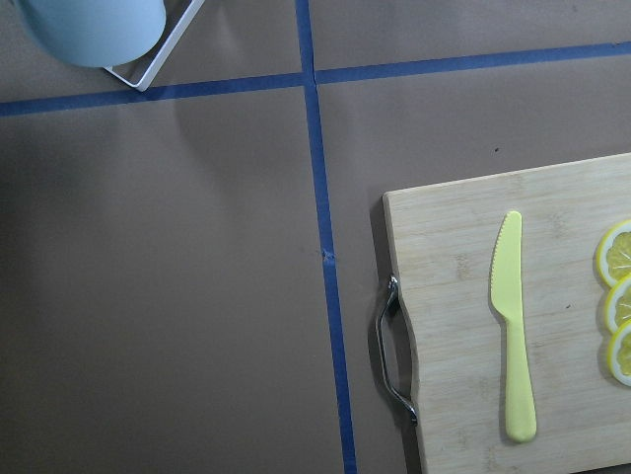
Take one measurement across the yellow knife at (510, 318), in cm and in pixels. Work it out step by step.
Actual span ≈ 17.1 cm
Endpoints: (503, 220), (519, 442)
Apparent span = √((519 − 503)² + (442 − 220)²) = 223 px
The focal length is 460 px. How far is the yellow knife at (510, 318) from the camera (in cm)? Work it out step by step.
Distance from the camera = focal length × actual span / apparent span = 460 × 17.1 / 223 = 35.3 cm
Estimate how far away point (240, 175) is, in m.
0.344
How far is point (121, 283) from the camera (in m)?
0.344
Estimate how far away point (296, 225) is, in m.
0.348
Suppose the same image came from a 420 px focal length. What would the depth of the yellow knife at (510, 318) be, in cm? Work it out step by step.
Distance from the camera = focal length × actual span / apparent span = 420 × 17.1 / 223 = 32.2 cm
